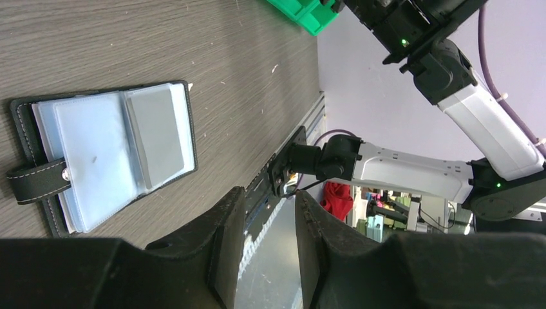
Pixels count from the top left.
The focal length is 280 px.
### Pushed sideways the short way to the frame's border, which border does the grey credit card near (150, 109) hit, right or left?
left

### Pulling the card holder near (105, 187) toward the side edge of the photo it's closest to: left or right?
left

### If the next step is grabbing the grey credit card near (150, 109), which way, left or right in the camera image, should the gripper head?
left

